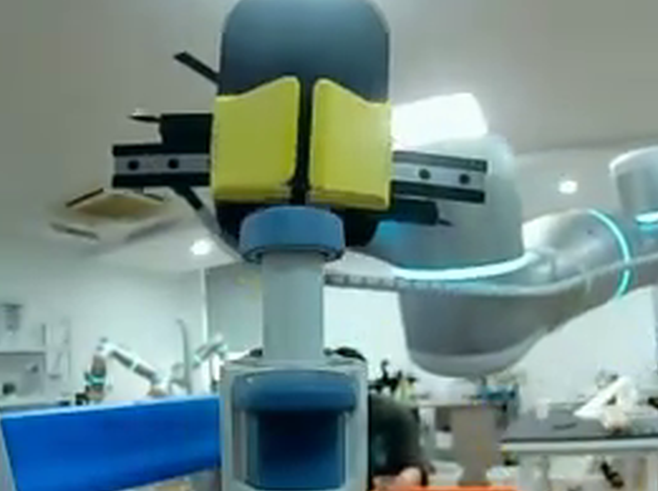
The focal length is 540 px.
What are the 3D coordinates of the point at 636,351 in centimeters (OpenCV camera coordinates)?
(312.2, 88.2, 471.7)

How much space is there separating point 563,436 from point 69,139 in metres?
3.173

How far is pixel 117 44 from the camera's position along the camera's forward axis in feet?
7.596

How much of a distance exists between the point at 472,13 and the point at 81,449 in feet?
8.432

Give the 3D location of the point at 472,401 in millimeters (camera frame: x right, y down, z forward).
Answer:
(1143, 1183, 3969)

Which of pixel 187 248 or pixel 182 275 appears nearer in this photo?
pixel 187 248

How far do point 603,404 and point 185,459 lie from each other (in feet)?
8.000

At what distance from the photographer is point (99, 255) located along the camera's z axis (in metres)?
5.480

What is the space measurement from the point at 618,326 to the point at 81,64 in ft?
16.598

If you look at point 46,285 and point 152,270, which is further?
point 152,270

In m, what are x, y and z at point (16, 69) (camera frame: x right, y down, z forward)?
(-1.517, -0.995, 2.292)

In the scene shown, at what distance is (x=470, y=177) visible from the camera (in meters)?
0.193

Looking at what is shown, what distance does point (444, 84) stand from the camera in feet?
9.970

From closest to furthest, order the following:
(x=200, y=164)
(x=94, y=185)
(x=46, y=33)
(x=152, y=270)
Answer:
(x=200, y=164) → (x=46, y=33) → (x=94, y=185) → (x=152, y=270)

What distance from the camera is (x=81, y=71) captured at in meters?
2.474

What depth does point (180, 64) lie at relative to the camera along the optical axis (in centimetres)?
256.9

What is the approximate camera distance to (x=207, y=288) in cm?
626.3

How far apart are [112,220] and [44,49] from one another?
264.8 centimetres

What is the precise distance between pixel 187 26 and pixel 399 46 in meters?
1.054

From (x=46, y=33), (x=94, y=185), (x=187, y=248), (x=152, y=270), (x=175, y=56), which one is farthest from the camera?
(x=152, y=270)

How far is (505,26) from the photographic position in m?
2.461

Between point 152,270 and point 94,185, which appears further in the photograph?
point 152,270

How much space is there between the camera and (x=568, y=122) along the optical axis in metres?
3.464
